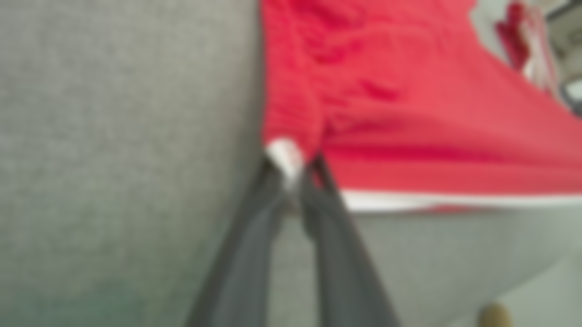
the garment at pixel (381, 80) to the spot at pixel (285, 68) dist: 69 mm.
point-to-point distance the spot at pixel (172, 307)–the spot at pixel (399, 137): 124 mm.
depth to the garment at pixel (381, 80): 164 mm.
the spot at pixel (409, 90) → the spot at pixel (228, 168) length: 126 mm.
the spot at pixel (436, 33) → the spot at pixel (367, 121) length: 135 mm.
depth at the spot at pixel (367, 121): 140 mm.
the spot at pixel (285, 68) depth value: 120 mm.
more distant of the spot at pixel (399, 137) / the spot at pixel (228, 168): The spot at pixel (399, 137).
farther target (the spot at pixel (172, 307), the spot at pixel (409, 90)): The spot at pixel (409, 90).
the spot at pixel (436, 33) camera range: 219 mm.
